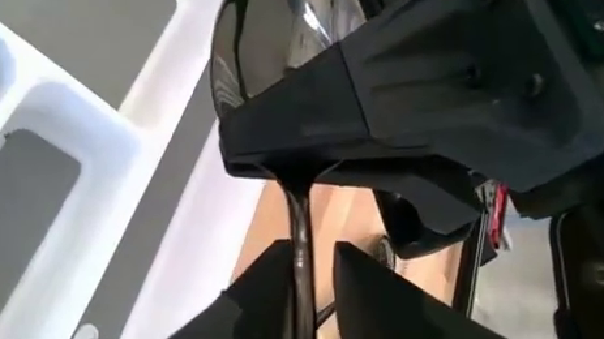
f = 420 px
Query: What is the Euclidean distance between the surface at [107, 206] and the surface at [312, 155]? I need it in cm. Answer in JSON.
Result: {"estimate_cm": 11.8}
Query: farther from camera: the surface at [107, 206] than the surface at [325, 301]? Answer in JSON.
Result: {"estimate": false}
Query: distance from camera to the surface at [176, 151]? I need it in cm. Answer in JSON.
Result: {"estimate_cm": 24.4}
Query: Depth-wise, how much farther is the surface at [230, 264] than the surface at [312, 155]? I need it in cm. Answer in JSON.
Result: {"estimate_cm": 10.1}
Query: Is the surface at [388, 338] or the surface at [247, 76] the nearer one? Answer in JSON.
Result: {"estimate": "surface at [388, 338]"}
